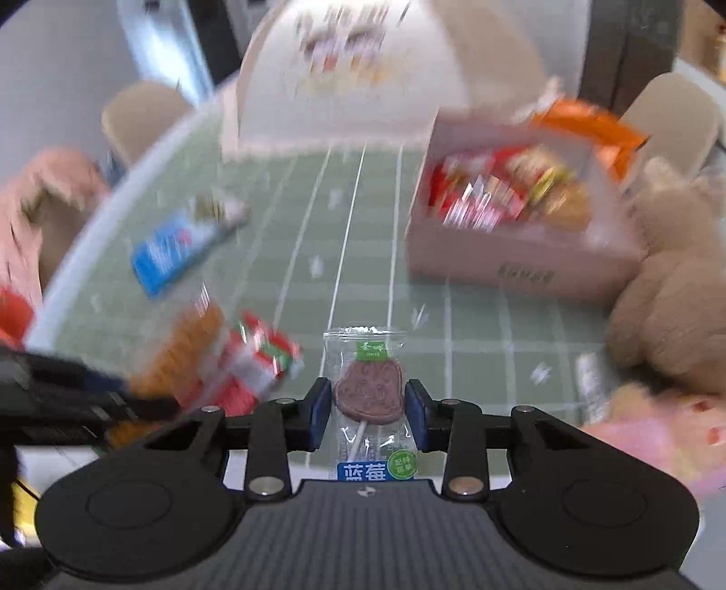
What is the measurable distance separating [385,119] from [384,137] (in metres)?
0.03

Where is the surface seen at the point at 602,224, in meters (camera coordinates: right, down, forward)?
(0.231, -0.079, 0.265)

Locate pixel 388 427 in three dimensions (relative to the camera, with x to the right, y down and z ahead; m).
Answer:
(0.008, 0.046, 0.123)

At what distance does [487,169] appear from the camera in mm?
318

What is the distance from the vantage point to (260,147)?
0.45 metres

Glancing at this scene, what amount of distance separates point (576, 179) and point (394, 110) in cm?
25.4

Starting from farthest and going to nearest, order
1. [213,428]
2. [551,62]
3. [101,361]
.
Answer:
[551,62], [101,361], [213,428]

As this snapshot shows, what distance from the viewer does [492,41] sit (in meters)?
0.43

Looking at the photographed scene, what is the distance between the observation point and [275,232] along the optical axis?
341 mm

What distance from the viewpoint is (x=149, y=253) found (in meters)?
0.33

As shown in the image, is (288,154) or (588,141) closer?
(588,141)

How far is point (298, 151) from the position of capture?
0.43 meters

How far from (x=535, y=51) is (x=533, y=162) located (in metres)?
0.46

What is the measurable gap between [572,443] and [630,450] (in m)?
0.14

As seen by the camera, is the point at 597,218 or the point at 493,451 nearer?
the point at 493,451

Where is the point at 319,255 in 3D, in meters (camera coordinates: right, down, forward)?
(-0.044, -0.047, 0.314)

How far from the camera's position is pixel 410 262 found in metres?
0.28

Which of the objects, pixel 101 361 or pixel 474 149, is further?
pixel 474 149

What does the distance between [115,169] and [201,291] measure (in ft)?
5.72

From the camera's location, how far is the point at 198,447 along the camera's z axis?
0.218ft

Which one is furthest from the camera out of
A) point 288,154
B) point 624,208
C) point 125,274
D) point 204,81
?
point 204,81

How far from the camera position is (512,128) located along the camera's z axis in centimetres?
31.8

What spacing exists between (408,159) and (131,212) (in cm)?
42.5
